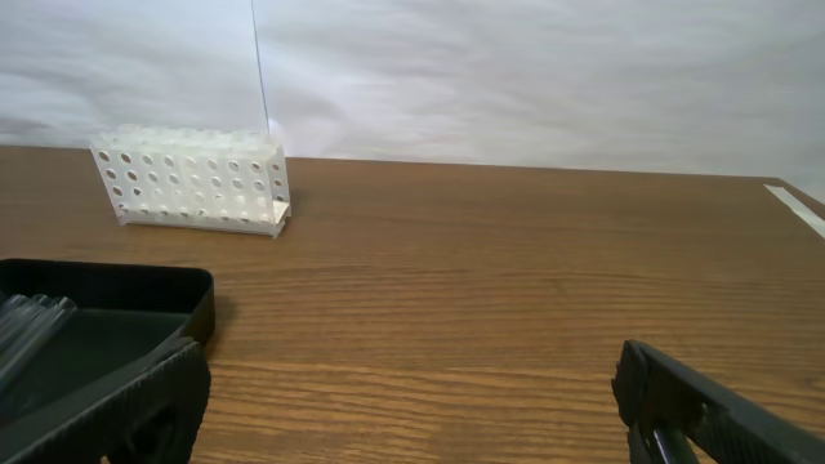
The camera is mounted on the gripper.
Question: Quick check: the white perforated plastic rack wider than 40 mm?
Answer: yes

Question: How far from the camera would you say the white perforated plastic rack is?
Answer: 440 mm

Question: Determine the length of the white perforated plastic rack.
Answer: 190 mm

